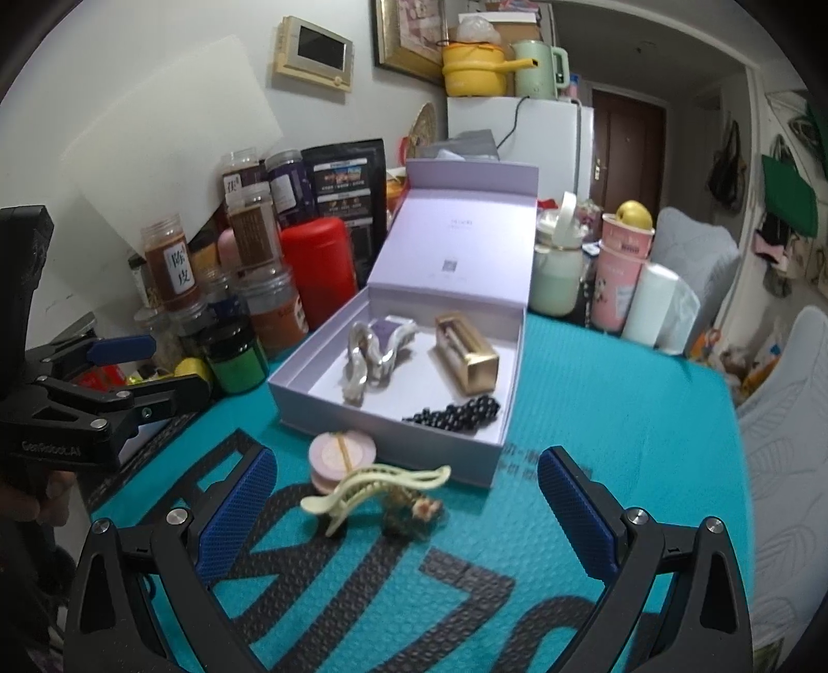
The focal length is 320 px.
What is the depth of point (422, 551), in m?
0.206
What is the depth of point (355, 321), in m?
0.426
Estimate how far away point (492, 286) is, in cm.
39.6
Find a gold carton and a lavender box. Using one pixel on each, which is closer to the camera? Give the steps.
Gold carton: pixel (467, 353), depth ~ 32.9 cm
Lavender box: pixel (458, 248), depth ~ 43.3 cm
Compare the depths: 32.9 < 43.3
Closer: gold carton
